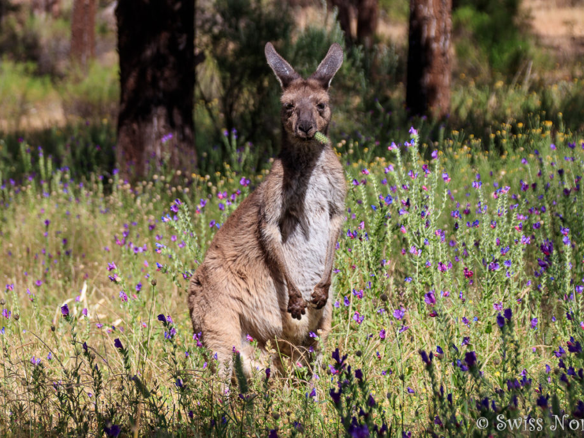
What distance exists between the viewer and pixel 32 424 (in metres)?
5.88

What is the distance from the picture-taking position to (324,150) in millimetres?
7760

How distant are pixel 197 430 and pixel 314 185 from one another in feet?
8.15

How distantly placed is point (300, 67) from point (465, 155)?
5.93 meters

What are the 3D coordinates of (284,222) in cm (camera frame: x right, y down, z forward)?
(-4, 2, 778)

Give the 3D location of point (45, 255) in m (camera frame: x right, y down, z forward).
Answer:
(-2.29, 0.34, 11.59)

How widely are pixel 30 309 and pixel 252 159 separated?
5664mm

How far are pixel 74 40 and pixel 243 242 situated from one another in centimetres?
3241

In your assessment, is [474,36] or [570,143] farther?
[474,36]

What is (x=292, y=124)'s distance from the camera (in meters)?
7.49

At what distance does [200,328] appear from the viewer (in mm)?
7487

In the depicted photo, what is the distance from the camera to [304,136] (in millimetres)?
7246

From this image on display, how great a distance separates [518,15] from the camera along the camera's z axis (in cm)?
3362

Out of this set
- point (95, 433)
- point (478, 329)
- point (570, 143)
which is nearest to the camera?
point (95, 433)

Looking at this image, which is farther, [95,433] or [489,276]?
[489,276]

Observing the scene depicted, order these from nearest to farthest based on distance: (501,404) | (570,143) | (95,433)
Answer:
1. (501,404)
2. (95,433)
3. (570,143)

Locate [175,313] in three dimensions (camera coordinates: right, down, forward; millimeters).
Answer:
(-874, 711, 9331)

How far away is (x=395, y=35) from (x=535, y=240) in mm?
37400

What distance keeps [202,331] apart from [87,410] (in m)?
1.36

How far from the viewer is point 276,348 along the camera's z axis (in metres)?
7.64

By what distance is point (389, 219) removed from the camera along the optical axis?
8282 millimetres

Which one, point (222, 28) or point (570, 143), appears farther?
point (222, 28)

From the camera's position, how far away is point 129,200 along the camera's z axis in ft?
43.4
